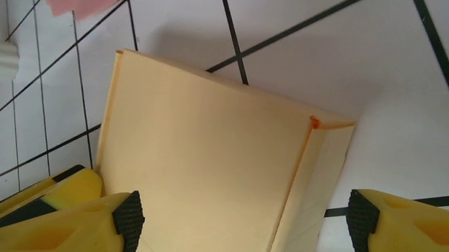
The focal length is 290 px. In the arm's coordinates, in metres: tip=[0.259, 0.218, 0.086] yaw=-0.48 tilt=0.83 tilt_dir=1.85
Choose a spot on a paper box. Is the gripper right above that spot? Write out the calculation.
Paper box: at (233, 165)
Going straight down, the gripper lands at: (290, 189)
Error right in the image ~ -0.028 m
Error up in the image ~ 0.008 m
Image right, in the arm's axes = (cos(yaw), sin(yaw)) = (cos(-0.48), sin(-0.48)) = (0.887, -0.462)
Image up, in the arm's axes = (-sin(yaw), cos(yaw)) = (0.462, 0.887)
Move = error right * image right + error up * image up = -0.028 * (0.887, -0.462) + 0.008 * (0.462, 0.887) = (-0.021, 0.020) m
New position = tip + move = (0.259, 0.218) + (-0.021, 0.020) = (0.238, 0.238) m
Distance to move = sqrt((-0.021)**2 + 0.020**2) = 0.029 m
Lined up (within 0.02 m)? 0.029 >= 0.02, so no
